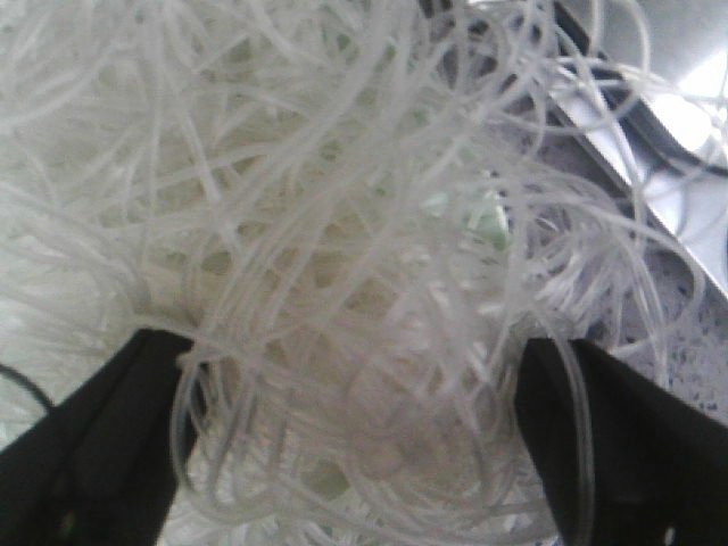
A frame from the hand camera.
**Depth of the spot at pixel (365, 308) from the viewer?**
111 mm.

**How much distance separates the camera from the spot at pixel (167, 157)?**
117 mm.

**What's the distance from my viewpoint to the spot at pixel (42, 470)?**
71 mm.

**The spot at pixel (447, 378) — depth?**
108 mm.

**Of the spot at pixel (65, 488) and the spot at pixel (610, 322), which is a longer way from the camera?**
The spot at pixel (610, 322).

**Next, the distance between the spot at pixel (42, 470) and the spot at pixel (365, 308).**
59 mm.

